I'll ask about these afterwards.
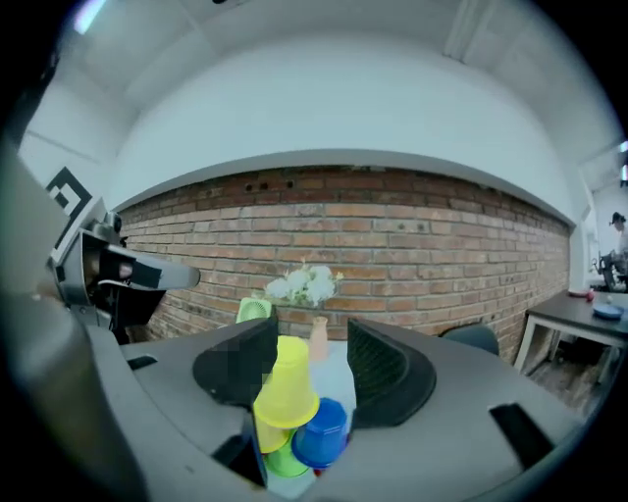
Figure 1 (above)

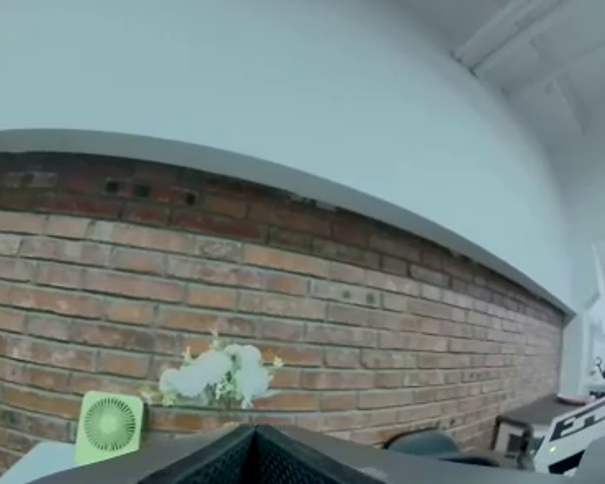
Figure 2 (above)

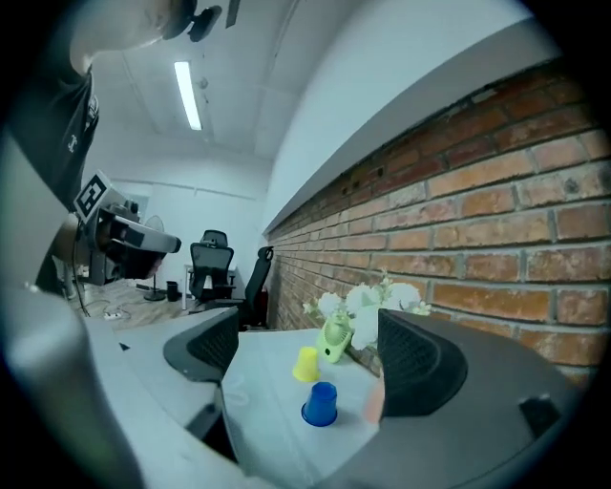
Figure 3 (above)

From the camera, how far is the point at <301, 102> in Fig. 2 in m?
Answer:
0.616
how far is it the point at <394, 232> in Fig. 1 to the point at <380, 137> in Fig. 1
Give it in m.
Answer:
0.345
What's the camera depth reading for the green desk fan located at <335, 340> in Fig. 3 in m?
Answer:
0.407
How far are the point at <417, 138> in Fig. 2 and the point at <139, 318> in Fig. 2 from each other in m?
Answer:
0.941
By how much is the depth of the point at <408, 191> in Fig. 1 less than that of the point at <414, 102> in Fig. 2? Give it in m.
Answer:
0.347
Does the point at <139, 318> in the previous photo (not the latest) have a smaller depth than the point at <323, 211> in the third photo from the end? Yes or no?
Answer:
Yes
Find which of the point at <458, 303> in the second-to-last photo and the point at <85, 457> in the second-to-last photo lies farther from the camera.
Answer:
point at <458, 303> in the second-to-last photo
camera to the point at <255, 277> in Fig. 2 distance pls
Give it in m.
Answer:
0.584
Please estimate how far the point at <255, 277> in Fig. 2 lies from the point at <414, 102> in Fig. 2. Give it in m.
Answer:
0.838
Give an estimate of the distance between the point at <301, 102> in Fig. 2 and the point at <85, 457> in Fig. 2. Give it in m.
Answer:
0.928
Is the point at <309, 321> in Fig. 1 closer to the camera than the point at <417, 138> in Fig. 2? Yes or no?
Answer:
Yes
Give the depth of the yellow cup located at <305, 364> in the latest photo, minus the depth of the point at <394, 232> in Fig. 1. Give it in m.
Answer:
-0.217
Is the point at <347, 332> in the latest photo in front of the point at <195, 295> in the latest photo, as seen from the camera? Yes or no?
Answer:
Yes
